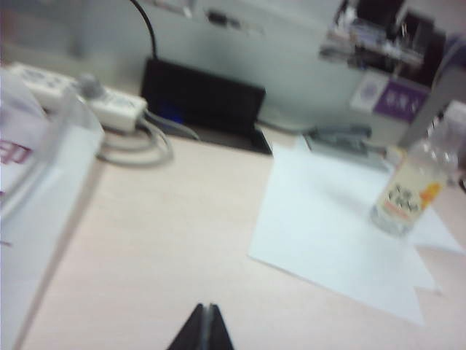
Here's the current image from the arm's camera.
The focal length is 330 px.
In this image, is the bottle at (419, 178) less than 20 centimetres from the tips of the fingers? Nope
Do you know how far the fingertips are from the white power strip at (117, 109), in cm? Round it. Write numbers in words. Forty-three centimetres
